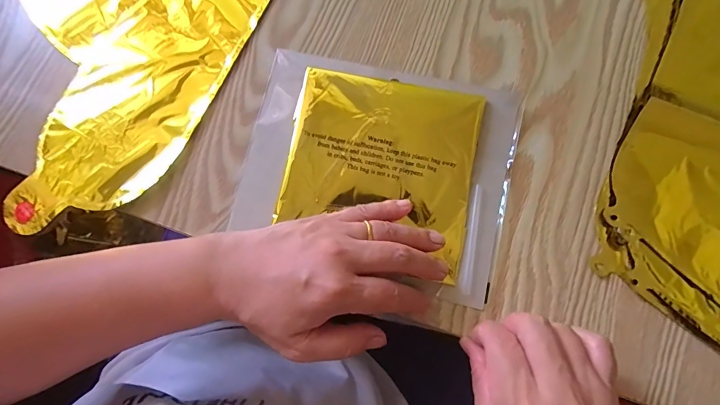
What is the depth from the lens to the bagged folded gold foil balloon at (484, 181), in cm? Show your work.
Opposite edges: (247, 147), (505, 199)
Real size across the view ≈ 19.7 cm
Apparent size = sqrt((505 - 247)^2 + (199 - 147)^2) = 263 px
Focal length ≈ 390 px
Distance = focal length * real size / apparent size = 390 * 19.7 / 263 = 29.2 cm
